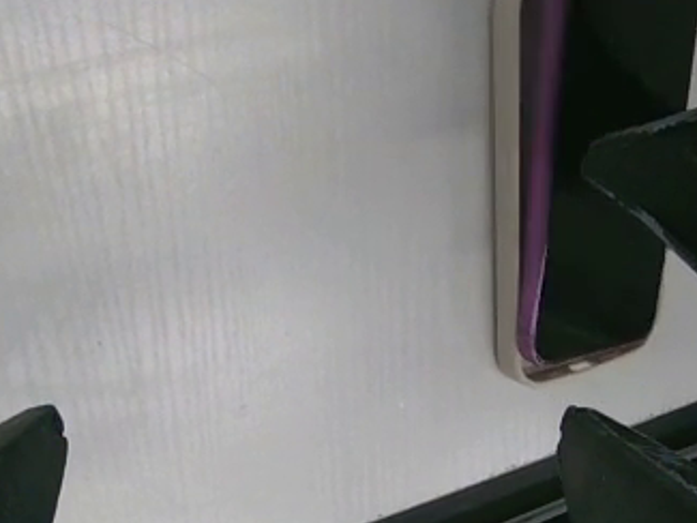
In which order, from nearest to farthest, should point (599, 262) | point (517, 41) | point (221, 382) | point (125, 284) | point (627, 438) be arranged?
1. point (627, 438)
2. point (125, 284)
3. point (221, 382)
4. point (517, 41)
5. point (599, 262)

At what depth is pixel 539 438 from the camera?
1.124 ft

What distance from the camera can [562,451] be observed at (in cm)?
14.7

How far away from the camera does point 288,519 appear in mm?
286

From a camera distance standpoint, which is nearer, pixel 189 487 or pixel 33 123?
pixel 33 123

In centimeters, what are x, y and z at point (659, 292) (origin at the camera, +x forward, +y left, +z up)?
(34.0, -12.4, -1.3)

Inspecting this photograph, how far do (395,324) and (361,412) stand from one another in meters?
0.033

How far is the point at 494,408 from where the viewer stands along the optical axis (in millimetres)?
326

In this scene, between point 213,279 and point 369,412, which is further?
point 369,412

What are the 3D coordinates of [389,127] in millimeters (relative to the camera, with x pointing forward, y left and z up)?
(277, -13, 43)

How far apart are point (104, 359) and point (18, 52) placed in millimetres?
86

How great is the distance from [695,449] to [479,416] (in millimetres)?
147

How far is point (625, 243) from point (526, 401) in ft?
0.236

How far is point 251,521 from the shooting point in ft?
0.911

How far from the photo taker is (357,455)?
29.5 centimetres

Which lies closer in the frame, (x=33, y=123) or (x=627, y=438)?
(x=627, y=438)

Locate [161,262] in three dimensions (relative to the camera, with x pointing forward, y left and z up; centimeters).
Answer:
(24.5, 5.4, -0.1)

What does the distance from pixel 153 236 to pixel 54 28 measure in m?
0.061

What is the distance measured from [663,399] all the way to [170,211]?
25.0 cm

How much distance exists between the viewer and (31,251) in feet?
0.736

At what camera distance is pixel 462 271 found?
11.99 inches

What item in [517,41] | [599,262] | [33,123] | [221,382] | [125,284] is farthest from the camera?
[599,262]

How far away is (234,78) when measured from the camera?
0.246m
